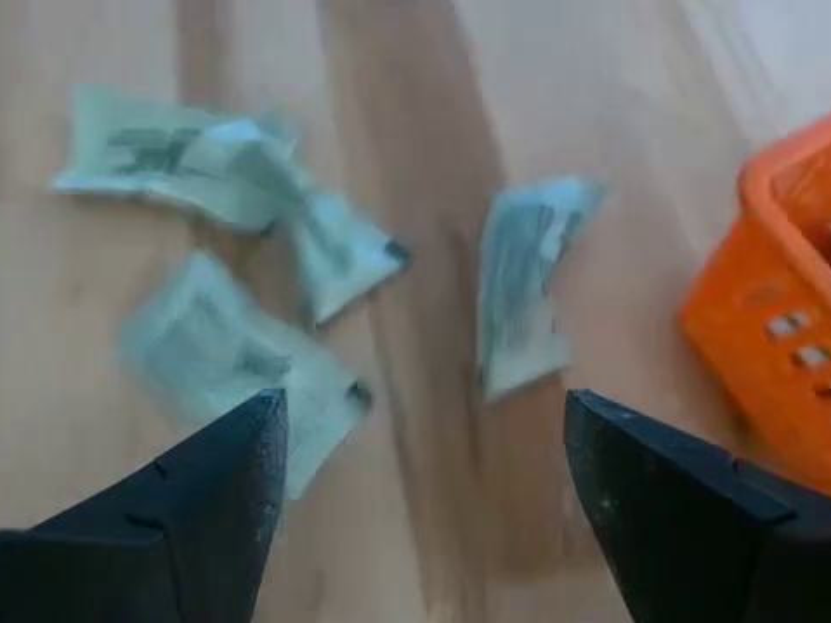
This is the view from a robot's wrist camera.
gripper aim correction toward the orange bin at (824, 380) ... Right: 0.070 m, up: 0.009 m
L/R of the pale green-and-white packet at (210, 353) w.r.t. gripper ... Left
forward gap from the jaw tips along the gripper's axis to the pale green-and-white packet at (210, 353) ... 0.028 m
